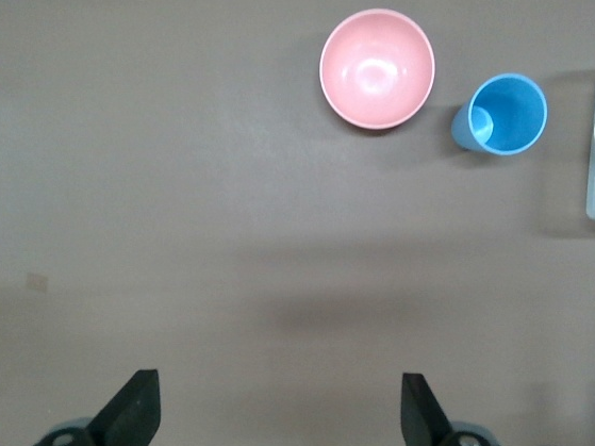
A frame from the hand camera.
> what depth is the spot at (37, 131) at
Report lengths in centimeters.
56.4 centimeters
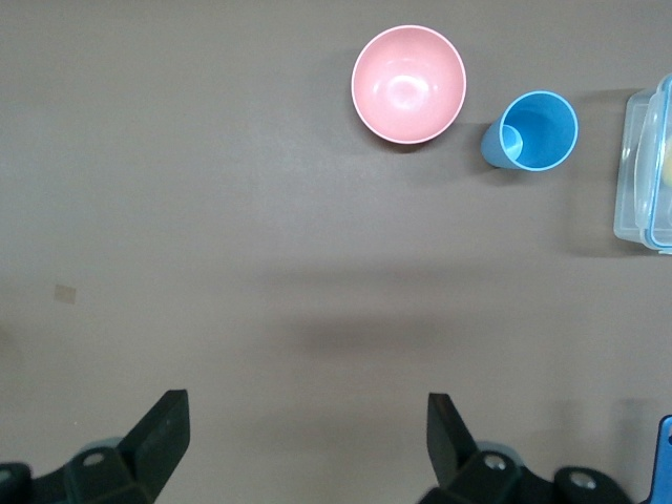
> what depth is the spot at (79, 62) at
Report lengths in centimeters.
52.9 centimeters
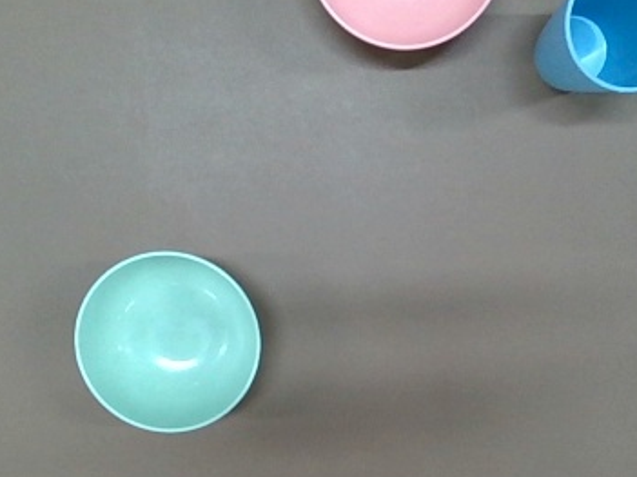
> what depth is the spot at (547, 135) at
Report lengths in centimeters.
54.8 centimeters
